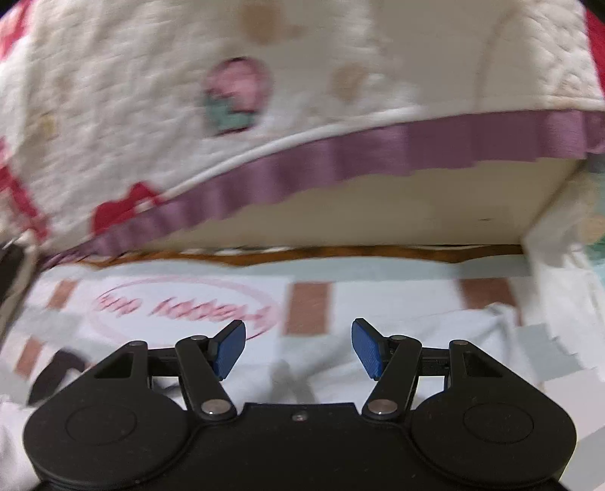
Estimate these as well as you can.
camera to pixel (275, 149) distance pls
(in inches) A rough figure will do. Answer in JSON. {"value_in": 9}
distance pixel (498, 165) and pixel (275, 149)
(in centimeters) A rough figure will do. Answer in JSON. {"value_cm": 21}
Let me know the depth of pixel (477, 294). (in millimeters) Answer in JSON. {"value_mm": 249}
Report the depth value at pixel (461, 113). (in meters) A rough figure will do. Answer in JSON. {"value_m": 0.17}
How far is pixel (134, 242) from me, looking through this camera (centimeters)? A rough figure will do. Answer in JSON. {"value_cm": 35}
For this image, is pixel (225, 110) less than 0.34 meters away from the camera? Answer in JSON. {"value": true}
